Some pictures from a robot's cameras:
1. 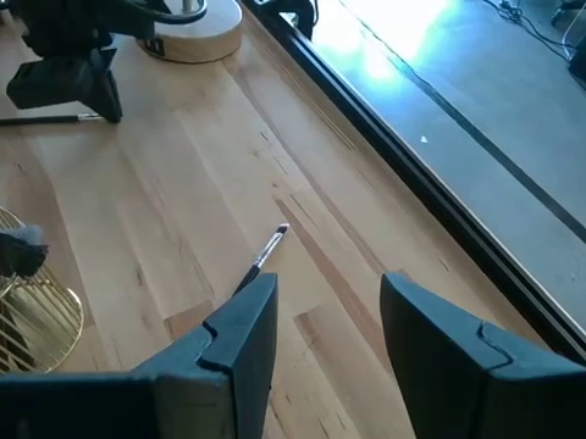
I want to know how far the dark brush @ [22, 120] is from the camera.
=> 0.404 meters from the camera.
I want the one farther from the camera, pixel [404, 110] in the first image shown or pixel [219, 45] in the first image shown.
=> The more distant is pixel [404, 110] in the first image shown.
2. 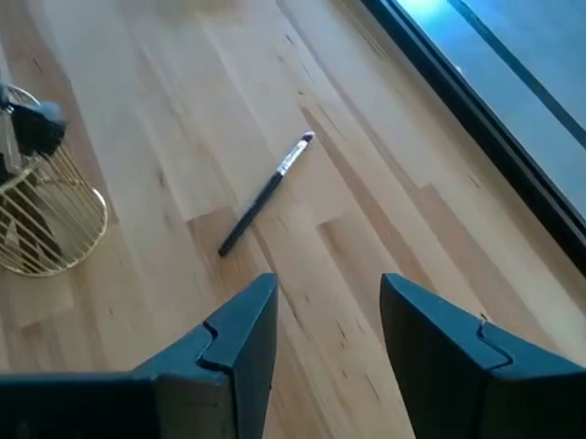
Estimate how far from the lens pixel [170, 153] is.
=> Roughly 0.331 meters.
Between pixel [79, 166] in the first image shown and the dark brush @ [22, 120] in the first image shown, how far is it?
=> About 0.090 meters.
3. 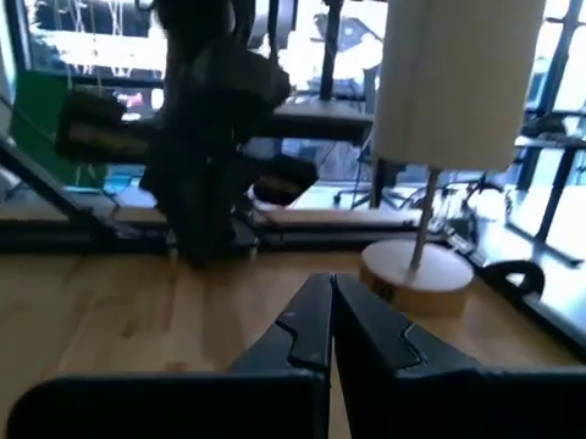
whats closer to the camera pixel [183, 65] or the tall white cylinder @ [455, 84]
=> I'd say pixel [183, 65].
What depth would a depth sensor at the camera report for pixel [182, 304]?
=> It's roughly 0.444 meters from the lens.
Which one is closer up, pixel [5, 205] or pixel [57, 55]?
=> Pixel [5, 205] is closer.
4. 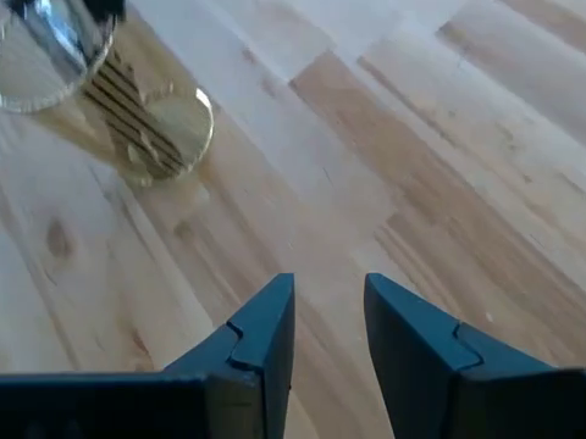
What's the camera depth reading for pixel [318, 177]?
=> Maybe 0.248 meters.
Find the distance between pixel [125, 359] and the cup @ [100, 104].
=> It's about 0.153 meters.
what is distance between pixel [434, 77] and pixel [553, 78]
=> ~0.066 meters
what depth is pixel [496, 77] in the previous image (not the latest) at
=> Around 0.373 meters.
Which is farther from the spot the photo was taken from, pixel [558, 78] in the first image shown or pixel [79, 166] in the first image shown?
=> I think pixel [558, 78] in the first image shown.
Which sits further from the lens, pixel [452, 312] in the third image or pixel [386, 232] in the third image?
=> Pixel [386, 232] in the third image sits farther back.
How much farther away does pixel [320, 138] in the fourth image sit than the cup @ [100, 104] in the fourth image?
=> Pixel [320, 138] in the fourth image is 0.053 meters farther back.
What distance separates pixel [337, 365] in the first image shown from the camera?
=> 0.303 meters.
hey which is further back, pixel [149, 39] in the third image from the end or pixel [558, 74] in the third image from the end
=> Pixel [558, 74] in the third image from the end, I'd say.
